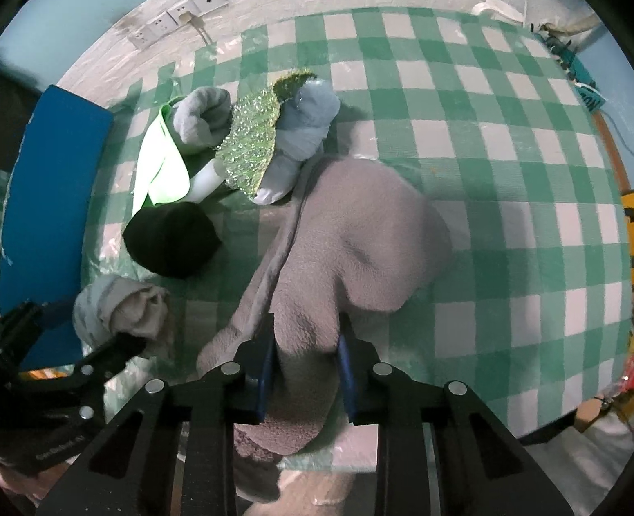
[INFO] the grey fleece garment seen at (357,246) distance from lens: 12.1 cm.
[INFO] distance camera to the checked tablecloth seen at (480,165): 15.0 cm.
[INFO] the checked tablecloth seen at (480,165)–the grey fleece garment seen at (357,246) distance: 12.4 cm.
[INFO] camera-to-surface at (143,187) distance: 17.8 cm.
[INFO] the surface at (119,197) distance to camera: 19.5 cm.
